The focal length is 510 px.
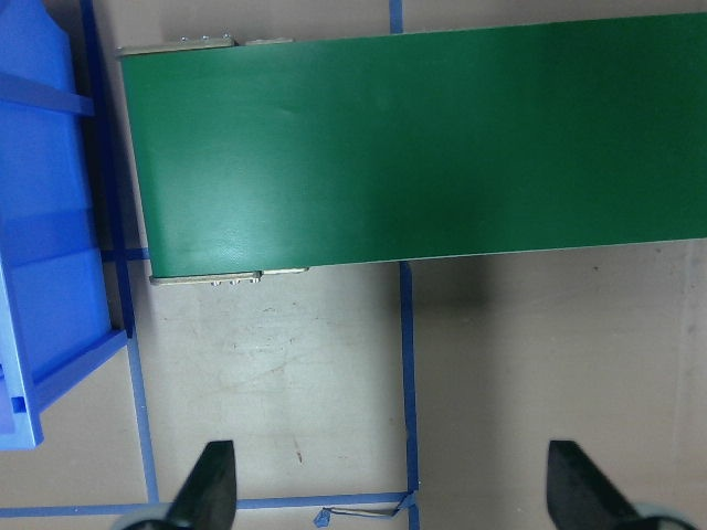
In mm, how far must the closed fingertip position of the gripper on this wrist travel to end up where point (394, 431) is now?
316

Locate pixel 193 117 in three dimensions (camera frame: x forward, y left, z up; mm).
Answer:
(347, 110, 101)

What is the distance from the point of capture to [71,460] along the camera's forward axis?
1.538 feet

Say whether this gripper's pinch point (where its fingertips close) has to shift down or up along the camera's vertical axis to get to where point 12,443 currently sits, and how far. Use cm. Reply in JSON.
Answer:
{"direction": "down", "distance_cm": 5.1}

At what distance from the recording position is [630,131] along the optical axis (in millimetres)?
348

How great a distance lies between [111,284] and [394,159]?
0.874ft

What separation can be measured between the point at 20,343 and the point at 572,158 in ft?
1.223

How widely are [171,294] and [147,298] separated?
21 mm

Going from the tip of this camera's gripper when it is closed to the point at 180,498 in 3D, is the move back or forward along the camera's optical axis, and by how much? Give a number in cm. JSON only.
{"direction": "back", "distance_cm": 4.6}

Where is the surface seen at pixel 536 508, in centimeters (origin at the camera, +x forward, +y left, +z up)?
(47.7, -16.8, -22.5)

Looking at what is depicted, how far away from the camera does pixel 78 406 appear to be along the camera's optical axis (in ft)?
1.506

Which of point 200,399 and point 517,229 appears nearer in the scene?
point 517,229

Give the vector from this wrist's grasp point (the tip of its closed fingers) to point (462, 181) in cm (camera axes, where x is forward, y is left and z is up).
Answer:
(19.4, -6.1, 11.7)

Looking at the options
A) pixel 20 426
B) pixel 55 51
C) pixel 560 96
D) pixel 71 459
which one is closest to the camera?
pixel 20 426

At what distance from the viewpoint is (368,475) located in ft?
1.544

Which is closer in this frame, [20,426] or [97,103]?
[20,426]

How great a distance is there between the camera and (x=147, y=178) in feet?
1.167

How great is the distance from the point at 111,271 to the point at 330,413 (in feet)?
0.745

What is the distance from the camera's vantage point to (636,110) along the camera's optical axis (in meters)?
0.346

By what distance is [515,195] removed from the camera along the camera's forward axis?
0.356 meters

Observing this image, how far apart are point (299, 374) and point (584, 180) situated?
278 mm

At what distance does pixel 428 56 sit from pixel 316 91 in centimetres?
7.8

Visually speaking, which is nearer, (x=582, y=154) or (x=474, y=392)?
(x=582, y=154)

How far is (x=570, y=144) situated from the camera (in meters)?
0.350

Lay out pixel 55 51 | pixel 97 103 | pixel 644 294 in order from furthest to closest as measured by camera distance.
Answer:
pixel 644 294
pixel 97 103
pixel 55 51

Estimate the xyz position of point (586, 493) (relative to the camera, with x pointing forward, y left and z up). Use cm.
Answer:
(12.1, -5.4, -5.3)

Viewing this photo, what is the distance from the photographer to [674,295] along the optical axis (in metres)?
0.439
